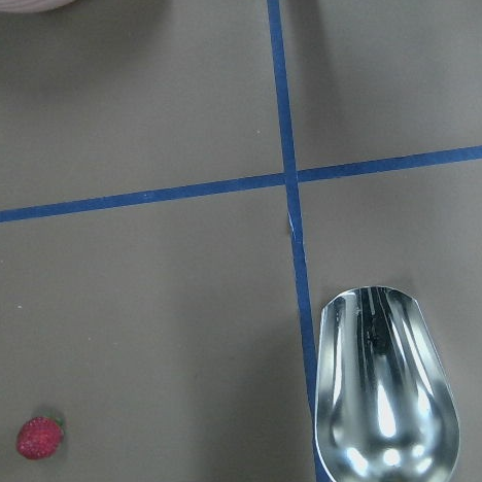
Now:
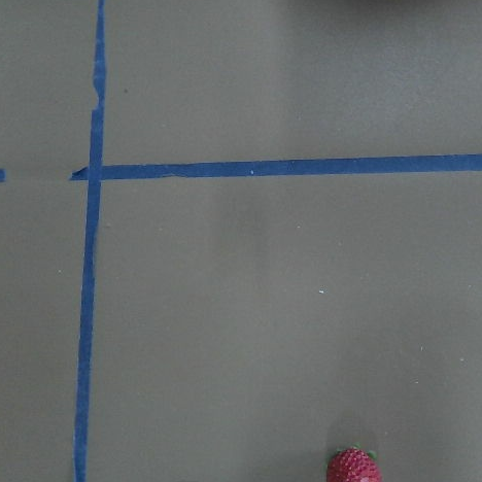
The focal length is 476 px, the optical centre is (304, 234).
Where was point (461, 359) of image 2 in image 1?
[116, 343]
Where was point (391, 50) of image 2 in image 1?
[57, 125]
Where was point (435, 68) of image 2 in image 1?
[87, 135]
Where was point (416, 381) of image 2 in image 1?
[87, 363]
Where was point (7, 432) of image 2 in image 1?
out of view
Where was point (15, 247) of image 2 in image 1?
out of view
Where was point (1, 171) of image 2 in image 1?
out of view
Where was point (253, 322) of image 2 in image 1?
out of view
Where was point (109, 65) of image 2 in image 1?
out of view
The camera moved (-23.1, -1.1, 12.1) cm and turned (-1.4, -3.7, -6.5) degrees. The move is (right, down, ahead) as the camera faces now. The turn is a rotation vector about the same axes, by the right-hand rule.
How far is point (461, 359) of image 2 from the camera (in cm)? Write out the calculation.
In image 1: (116, 343)
Lens distortion: small
Corrected for the turn = (116, 343) rotated by (1.4, 3.7, 6.5) degrees = (141, 309)
Parallax in x = 141 - 461 = -320 px
Pixels from centre = 141 - 304 = -163 px
Depth = (focal length * move right - pixels from centre * move ahead) / parallax = (476 * (-23.1) - (-163) * 12.1) / (-320) = (-10995.6 - (-1972.3)) / (-320) = -9023.3 / (-320) = 28.2 cm
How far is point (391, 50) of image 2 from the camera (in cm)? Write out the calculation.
In image 1: (57, 125)
Lens distortion: small
Corrected for the turn = (57, 125) rotated by (1.4, 3.7, 6.5) degrees = (107, 91)
Parallax in x = 107 - 391 = -284 px
Pixels from centre = 107 - 304 = -197 px
Depth = (focal length * move right - pixels from centre * move ahead) / parallax = (476 * (-23.1) - (-197) * 12.1) / (-284) = (-10995.6 - (-2383.7)) / (-284) = -8611.9 / (-284) = 30.3 cm
